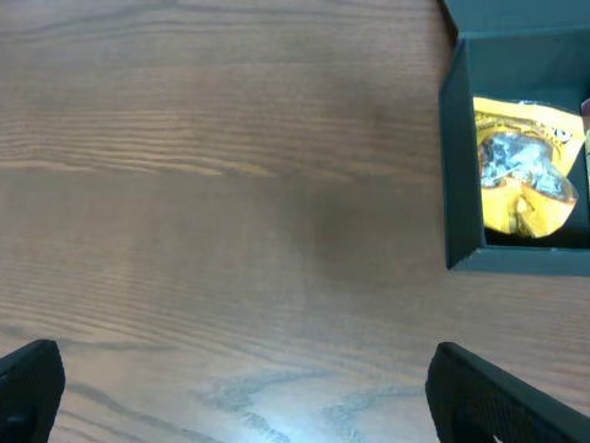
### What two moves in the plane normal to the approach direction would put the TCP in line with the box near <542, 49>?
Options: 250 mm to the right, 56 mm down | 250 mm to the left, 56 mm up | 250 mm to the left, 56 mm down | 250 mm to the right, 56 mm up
250 mm to the right, 56 mm up

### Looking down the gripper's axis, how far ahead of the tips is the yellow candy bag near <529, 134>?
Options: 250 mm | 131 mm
250 mm

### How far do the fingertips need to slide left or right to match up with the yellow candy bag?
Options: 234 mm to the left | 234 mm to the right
234 mm to the right

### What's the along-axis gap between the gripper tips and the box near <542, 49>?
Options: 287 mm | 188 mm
287 mm

